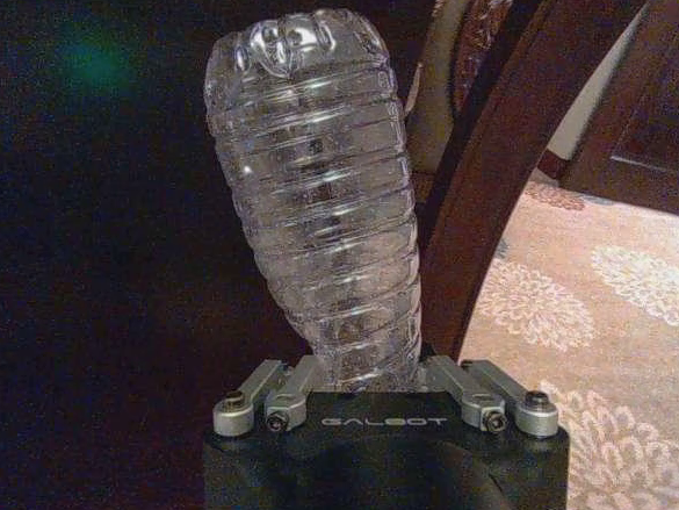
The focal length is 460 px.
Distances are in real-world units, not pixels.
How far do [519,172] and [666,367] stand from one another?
890 mm

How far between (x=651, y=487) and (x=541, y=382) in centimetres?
21.9

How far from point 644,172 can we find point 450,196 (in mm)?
1880

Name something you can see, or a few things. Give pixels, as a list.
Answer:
- ribbed clear plastic bottle (322,209)

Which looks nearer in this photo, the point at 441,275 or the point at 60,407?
the point at 441,275

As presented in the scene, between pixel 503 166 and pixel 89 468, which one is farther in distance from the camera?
pixel 89 468

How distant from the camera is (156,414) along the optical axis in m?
0.548

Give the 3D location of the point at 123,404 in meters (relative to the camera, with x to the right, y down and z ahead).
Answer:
(-0.259, 0.180, 0.549)

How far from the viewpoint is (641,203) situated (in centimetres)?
188.9

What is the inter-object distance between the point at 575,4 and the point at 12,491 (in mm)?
627

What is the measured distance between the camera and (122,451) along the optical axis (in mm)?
502

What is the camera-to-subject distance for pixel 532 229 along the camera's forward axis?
1425mm

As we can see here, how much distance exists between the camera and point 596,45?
11.32 inches

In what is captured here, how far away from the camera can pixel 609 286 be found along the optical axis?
48.05 inches

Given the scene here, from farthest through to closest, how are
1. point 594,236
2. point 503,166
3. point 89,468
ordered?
point 594,236
point 89,468
point 503,166

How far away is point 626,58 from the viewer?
1652 millimetres

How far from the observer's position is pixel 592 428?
77.2cm

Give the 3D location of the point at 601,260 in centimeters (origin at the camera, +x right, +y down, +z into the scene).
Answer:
(79.1, 1.7, 134.7)
